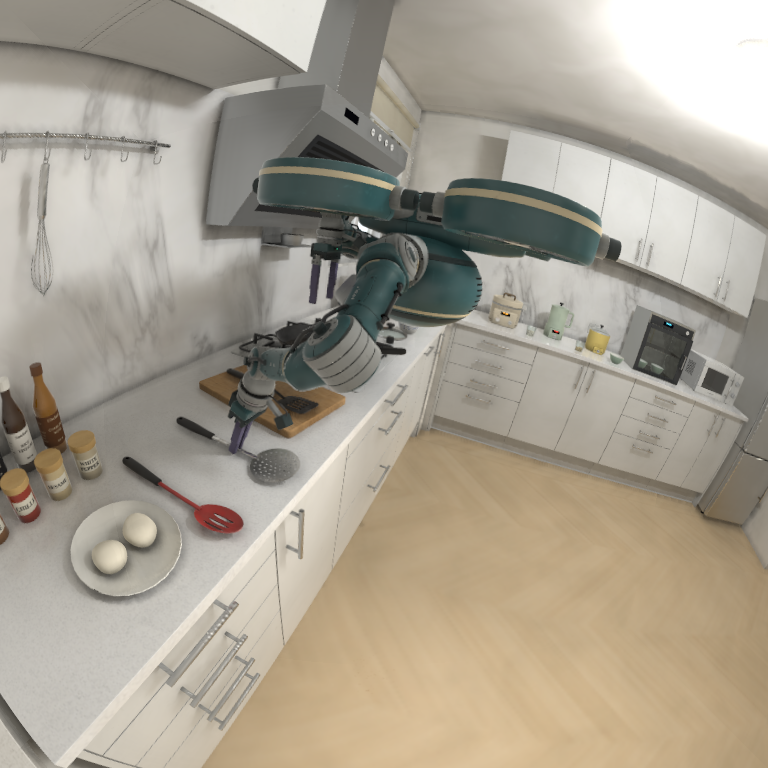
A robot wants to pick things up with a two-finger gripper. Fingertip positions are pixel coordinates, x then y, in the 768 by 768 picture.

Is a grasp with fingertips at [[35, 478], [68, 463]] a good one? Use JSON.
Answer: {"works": true}

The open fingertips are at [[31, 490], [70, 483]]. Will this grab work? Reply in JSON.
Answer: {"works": false, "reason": "misses"}

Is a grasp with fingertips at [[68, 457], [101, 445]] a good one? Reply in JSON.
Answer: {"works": true}

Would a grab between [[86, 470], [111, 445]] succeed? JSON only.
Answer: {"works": false, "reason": "slips"}

